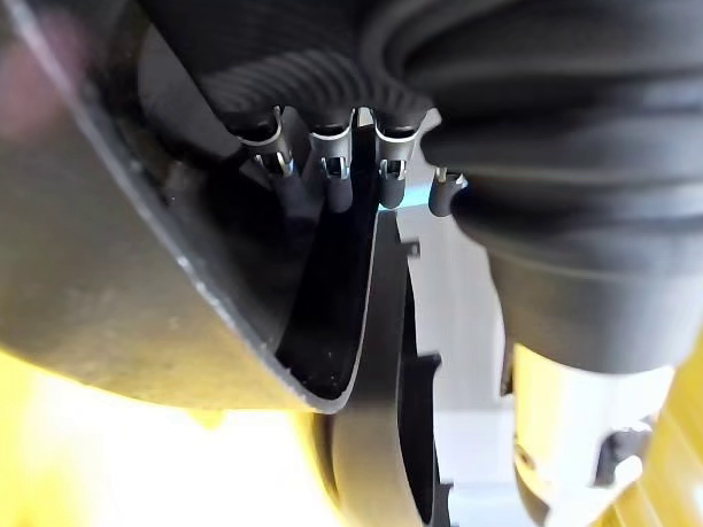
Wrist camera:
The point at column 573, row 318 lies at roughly 61 mm from the camera.
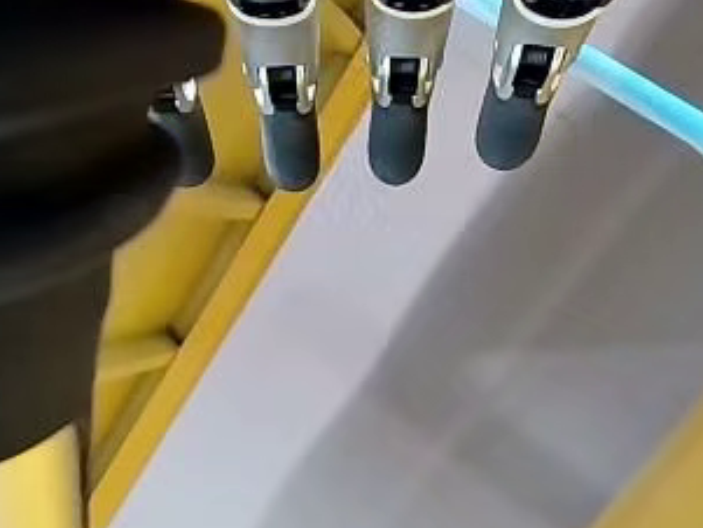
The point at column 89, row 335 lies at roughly 66 mm from the camera.
